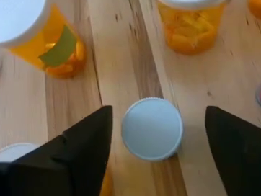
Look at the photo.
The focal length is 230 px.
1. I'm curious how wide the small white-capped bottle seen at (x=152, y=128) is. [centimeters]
Probably around 2.4 cm.
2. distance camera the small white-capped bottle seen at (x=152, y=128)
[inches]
The small white-capped bottle seen at (x=152, y=128) sits about 3.6 in away.
